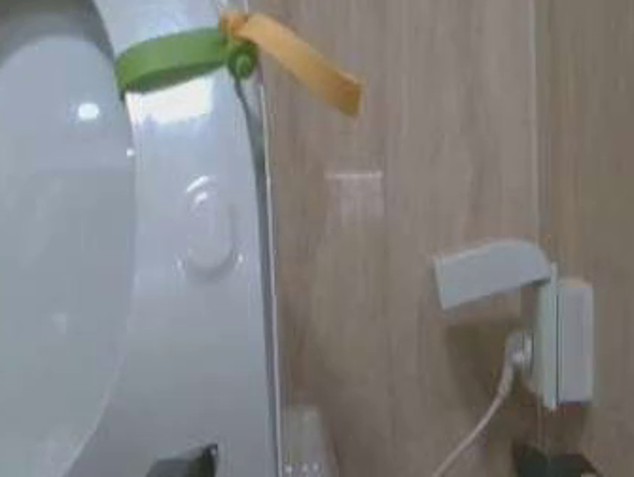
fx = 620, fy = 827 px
larger camera distance the spot at <95, 385> or the spot at <602, 441>:
the spot at <602, 441>
farther target (the spot at <547, 76>, the spot at <623, 436>):
the spot at <547, 76>
the spot at <489, 122> z distance from camera:
76.7 centimetres
the spot at <438, 19> observed depth:
76.9 centimetres
true distance the spot at <438, 19> to the spot at <547, 76>:
14.3 centimetres
